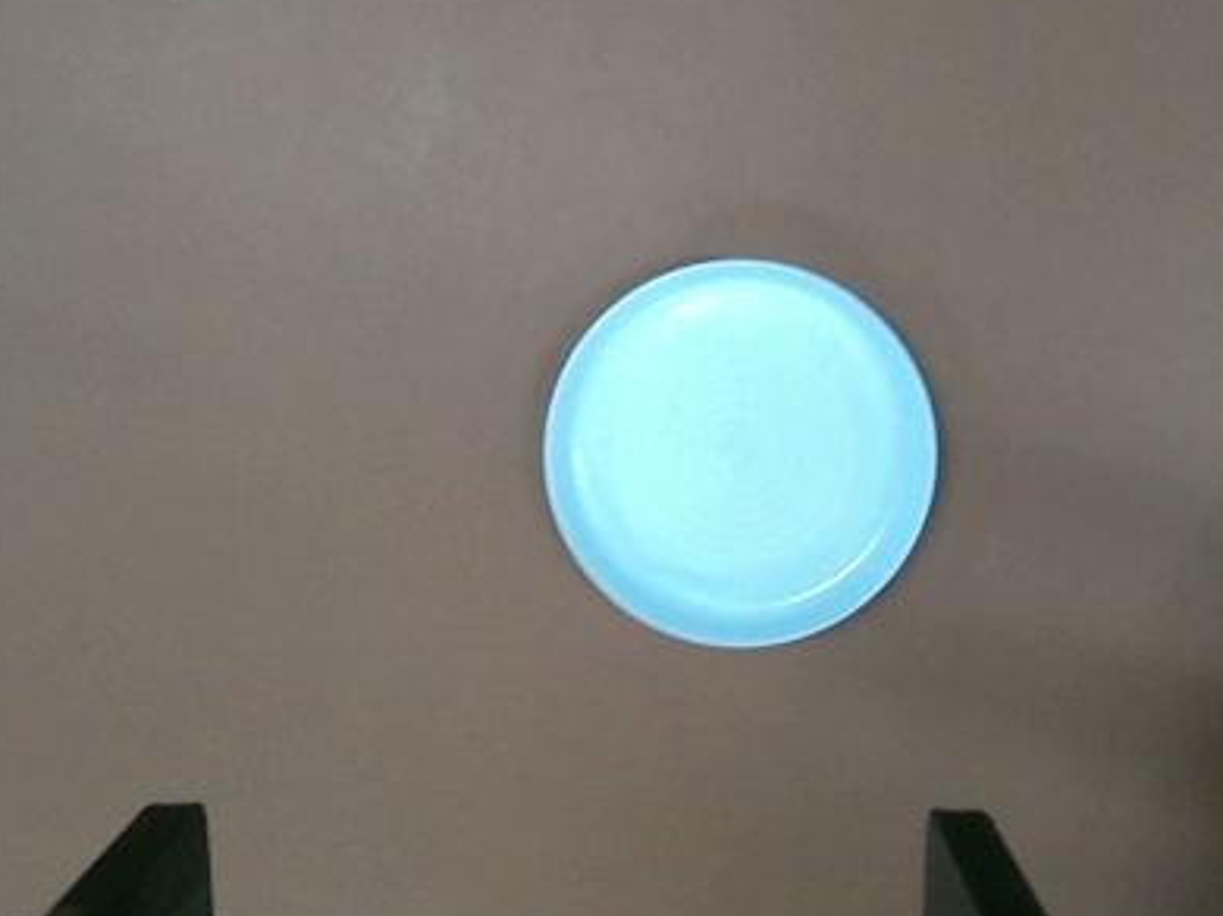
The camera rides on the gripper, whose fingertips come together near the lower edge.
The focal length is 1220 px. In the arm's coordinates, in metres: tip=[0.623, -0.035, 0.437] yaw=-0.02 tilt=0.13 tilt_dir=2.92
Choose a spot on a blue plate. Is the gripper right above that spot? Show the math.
Blue plate: pixel (741, 453)
Where the gripper would land: (734, 488)
Error right in the image ≈ 0.004 m
Error up in the image ≈ 0.017 m
Image right, in the arm's axes = (cos(yaw), sin(yaw)) = (cos(-0.02), sin(-0.02)) = (1.000, -0.020)
Image up, in the arm's axes = (-sin(yaw), cos(yaw)) = (0.020, 1.000)
Move = error right * image right + error up * image up = 0.004 * (1.000, -0.020) + 0.017 * (0.020, 1.000) = (0.004, 0.017) m
New position = tip + move = (0.623, -0.035) + (0.004, 0.017) = (0.627, -0.018) m
Length of the move = sqrt(0.004^2 + 0.017^2) = 0.017 m
Lined up (within 0.02 m)? 0.017 < 0.02, so yes
